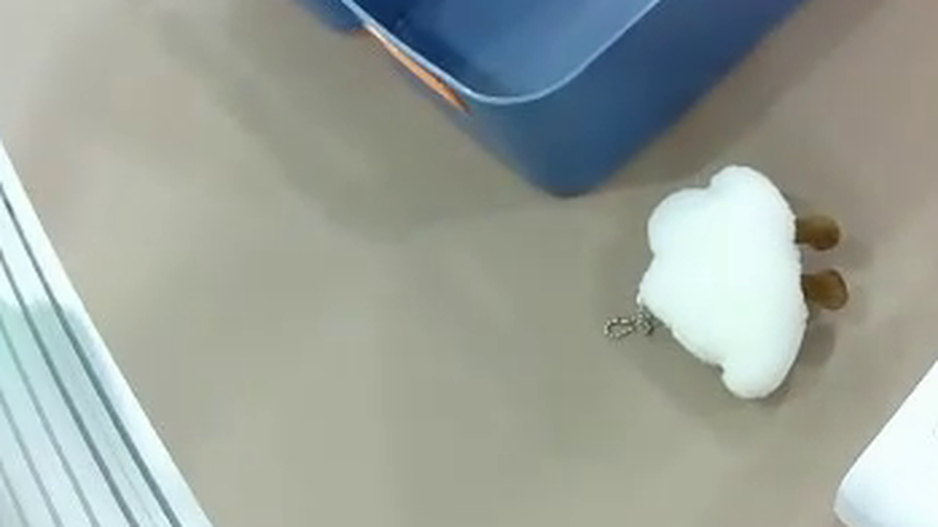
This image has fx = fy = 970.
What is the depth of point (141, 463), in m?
0.689
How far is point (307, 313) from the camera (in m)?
0.523
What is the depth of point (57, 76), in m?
0.687
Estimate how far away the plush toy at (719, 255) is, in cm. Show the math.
Physical size ≈ 8.7 cm
Endpoints: (659, 208), (805, 323)
Size in the image = √((805 - 659)² + (323 - 208)²) = 186 px
Distance = focal length × physical size / size in the image = 970 × 8.7 / 186 = 45.4 cm
